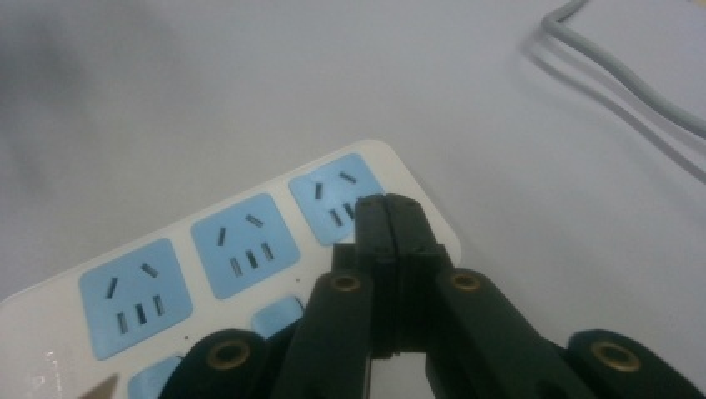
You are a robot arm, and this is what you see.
Query: How much distance separates the camera from the surface at (320, 62)? I need it in centimeters. Reply in plain English.
Result: Its depth is about 22.6 cm.
Query: What's the camera depth reading for the surface at (174, 266)? I need it in centimeters. Reply in plain English.
Result: Maybe 13.5 cm.
Query: i need the depth for the surface at (345, 112)
I need it in centimeters. Reply in plain English.
Result: The depth is 20.9 cm.
Query: When you look at this photo, can you tell me which of the two, the surface at (240, 163) or the surface at (398, 215), is positioned farther away from the camera that took it? Reply in plain English.
Result: Looks like the surface at (240, 163).
